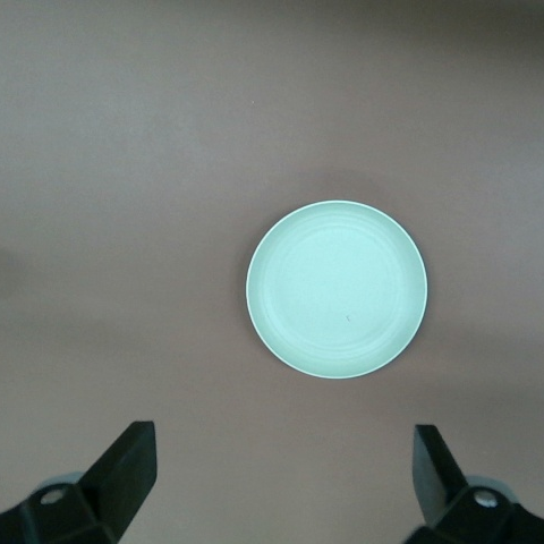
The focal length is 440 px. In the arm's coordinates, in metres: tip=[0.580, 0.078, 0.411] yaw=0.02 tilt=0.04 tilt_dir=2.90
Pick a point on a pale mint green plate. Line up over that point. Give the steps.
Pale mint green plate: pixel (336, 277)
Spot straight below the gripper: (317, 286)
Offset right in the image ~ 0.024 m
Offset up in the image ~ 0.012 m
Image right, in the arm's axes = (cos(yaw), sin(yaw)) = (cos(0.02), sin(0.02)) = (1.000, 0.020)
Image up, in the arm's axes = (-sin(yaw), cos(yaw)) = (-0.020, 1.000)
Move = offset right * image right + offset up * image up = 0.024 * (1.000, 0.020) + 0.012 * (-0.020, 1.000) = (0.024, 0.012) m
New position = tip + move = (0.580, 0.078) + (0.024, 0.012) = (0.604, 0.090) m
Length of the move = sqrt(0.024**2 + 0.012**2) = 0.027 m
Lined up before the move (within 0.02 m)? 0.027 >= 0.02, so no
